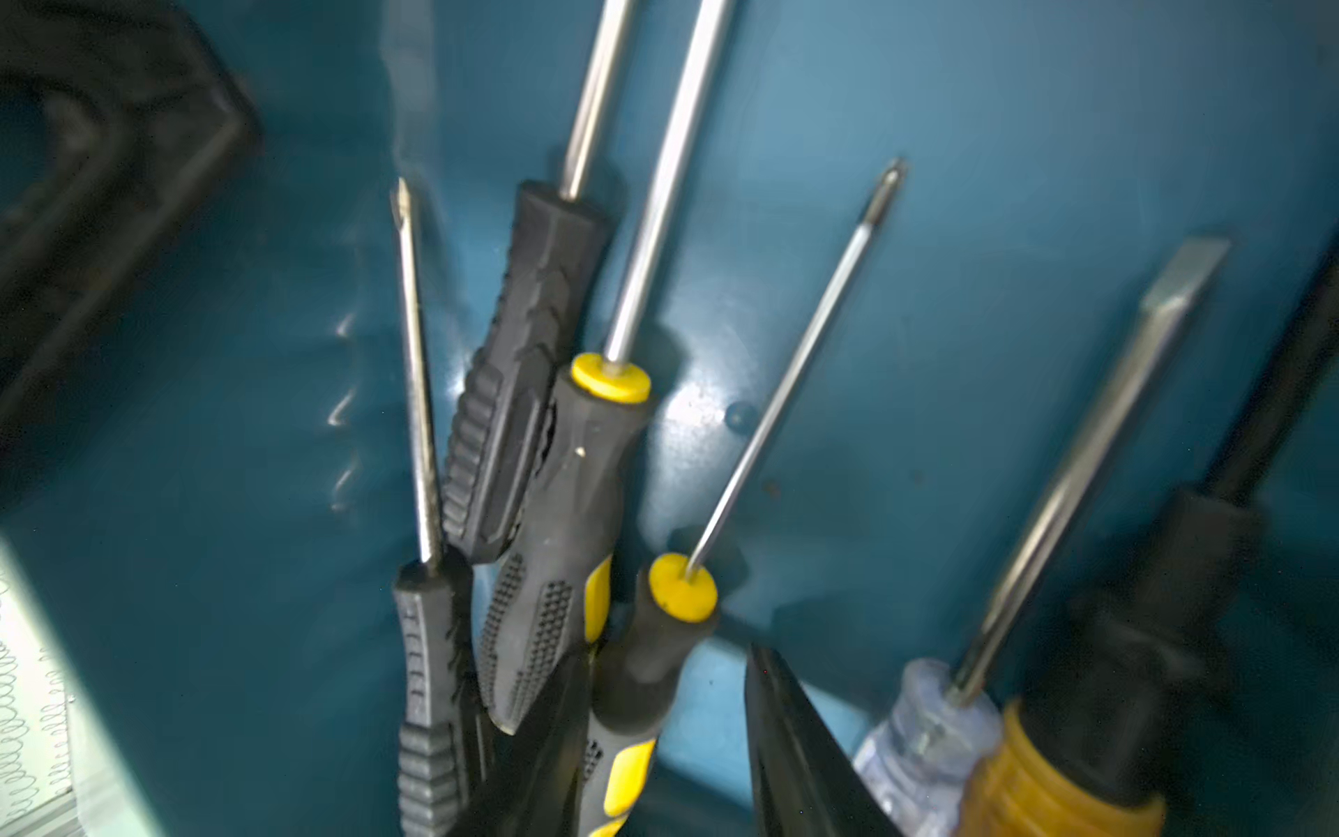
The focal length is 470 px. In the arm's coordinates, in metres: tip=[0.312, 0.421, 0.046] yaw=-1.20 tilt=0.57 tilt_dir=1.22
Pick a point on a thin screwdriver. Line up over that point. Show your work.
Thin screwdriver: pixel (681, 589)
Spot straight below the gripper: (665, 679)
Gap right in the picture ≈ 0.004 m
Gap up in the picture ≈ 0.018 m
Picture right, in the arm's axes = (cos(yaw), sin(yaw)) = (cos(-1.20), sin(-1.20)) = (0.362, -0.932)
Picture up, in the arm's axes = (-sin(yaw), cos(yaw)) = (0.932, 0.362)
Move = gap right * picture right + gap up * picture up = 0.004 * (0.362, -0.932) + 0.018 * (0.932, 0.362) = (0.018, 0.003) m
Target = tip + move = (0.312, 0.421) + (0.018, 0.003) = (0.330, 0.424) m
Distance to move = sqrt(0.018^2 + 0.003^2) = 0.018 m
Lined up before the move (within 0.02 m)? 0.018 < 0.02, so yes
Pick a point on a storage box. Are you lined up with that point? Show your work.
Storage box: pixel (978, 217)
Spot straight below the gripper: (665, 679)
Gap right in the picture ≈ 0.049 m
Gap up in the picture ≈ 0.079 m
Picture right, in the arm's axes = (cos(yaw), sin(yaw)) = (cos(-1.20), sin(-1.20)) = (0.362, -0.932)
Picture up, in the arm's axes = (-sin(yaw), cos(yaw)) = (0.932, 0.362)
Move = gap right * picture right + gap up * picture up = 0.049 * (0.362, -0.932) + 0.079 * (0.932, 0.362) = (0.091, -0.017) m
Target = tip + move = (0.312, 0.421) + (0.091, -0.017) = (0.403, 0.404) m
Distance to move = sqrt(0.091^2 + (-0.017)^2) = 0.093 m
Lined up (within 0.02 m)? 0.093 >= 0.02, so no
